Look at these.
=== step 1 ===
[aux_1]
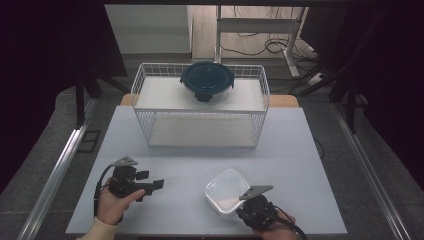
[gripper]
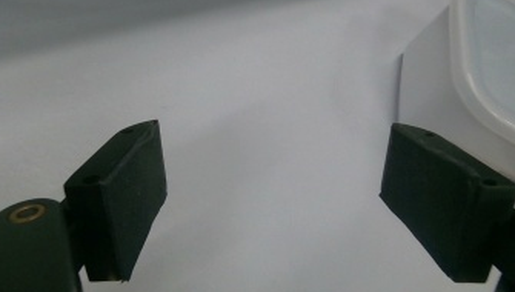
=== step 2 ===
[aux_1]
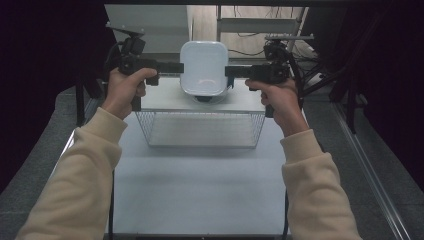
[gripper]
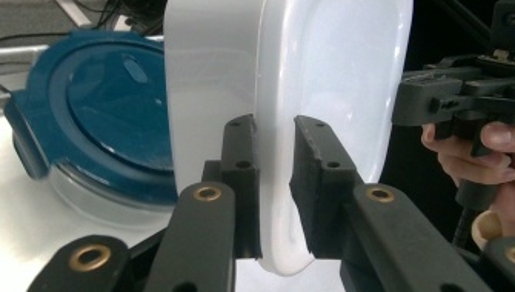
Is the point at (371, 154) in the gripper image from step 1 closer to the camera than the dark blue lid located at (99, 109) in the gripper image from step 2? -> no
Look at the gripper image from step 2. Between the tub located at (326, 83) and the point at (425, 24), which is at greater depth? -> point at (425, 24)
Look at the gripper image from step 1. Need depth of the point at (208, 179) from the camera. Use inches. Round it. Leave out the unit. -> 7
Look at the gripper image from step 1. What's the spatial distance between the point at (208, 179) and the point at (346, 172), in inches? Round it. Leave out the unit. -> 3
